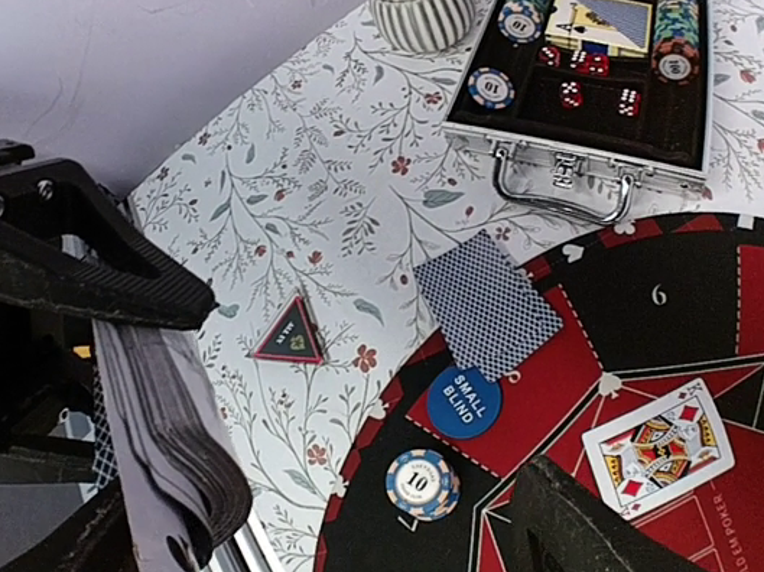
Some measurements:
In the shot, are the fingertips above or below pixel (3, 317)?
below
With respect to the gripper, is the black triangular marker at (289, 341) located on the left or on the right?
left
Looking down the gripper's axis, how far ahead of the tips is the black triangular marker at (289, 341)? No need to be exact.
approximately 24 cm
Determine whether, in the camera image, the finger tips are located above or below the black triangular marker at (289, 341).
below
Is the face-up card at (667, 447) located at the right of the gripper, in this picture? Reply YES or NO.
YES
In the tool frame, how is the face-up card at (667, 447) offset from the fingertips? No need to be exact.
20 cm to the right, 12 cm down, 9 cm forward
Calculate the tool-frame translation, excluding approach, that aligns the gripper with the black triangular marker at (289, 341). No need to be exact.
3 cm to the left, 14 cm down
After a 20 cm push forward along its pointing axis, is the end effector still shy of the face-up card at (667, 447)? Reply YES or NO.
NO
